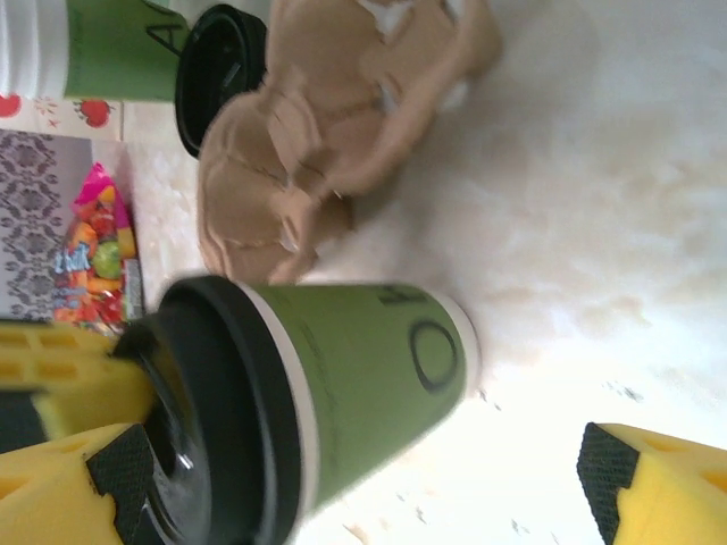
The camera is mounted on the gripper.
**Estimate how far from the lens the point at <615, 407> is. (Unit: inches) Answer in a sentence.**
In camera coordinates, the point at <615, 407> has a depth of 6.0 inches.

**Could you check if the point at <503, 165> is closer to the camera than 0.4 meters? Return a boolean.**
True

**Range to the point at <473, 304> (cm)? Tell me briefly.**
The depth of the point at <473, 304> is 19.0 centimeters.

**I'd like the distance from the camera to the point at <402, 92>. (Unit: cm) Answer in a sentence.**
The point at <402, 92> lies at roughly 20.4 centimeters from the camera.

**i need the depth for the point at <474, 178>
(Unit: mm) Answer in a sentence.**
The point at <474, 178> has a depth from the camera of 184 millimeters.

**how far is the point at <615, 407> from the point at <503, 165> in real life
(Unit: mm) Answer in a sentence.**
The real-world distance between the point at <503, 165> and the point at <615, 407> is approximately 96 millimeters.

